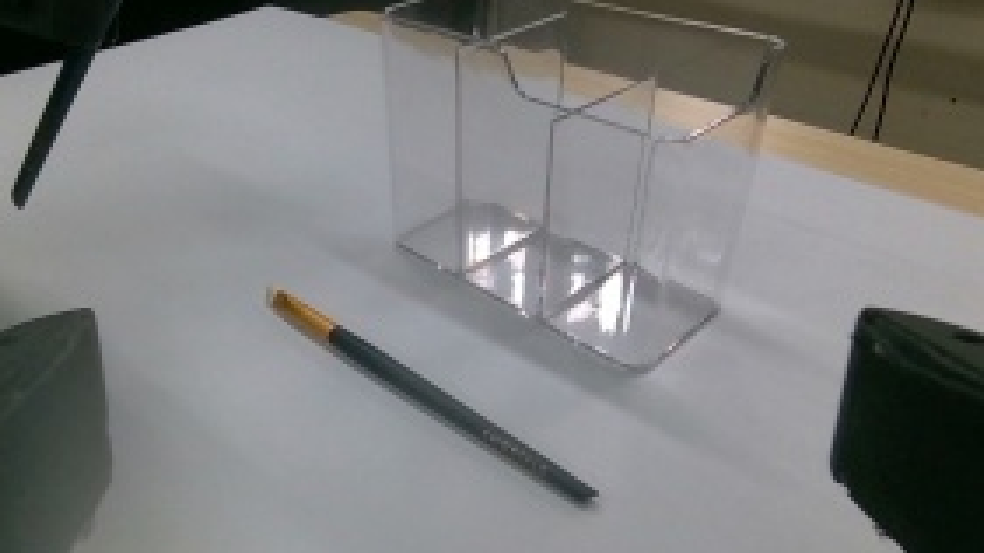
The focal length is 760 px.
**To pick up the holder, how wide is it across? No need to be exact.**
Just about 132 millimetres.

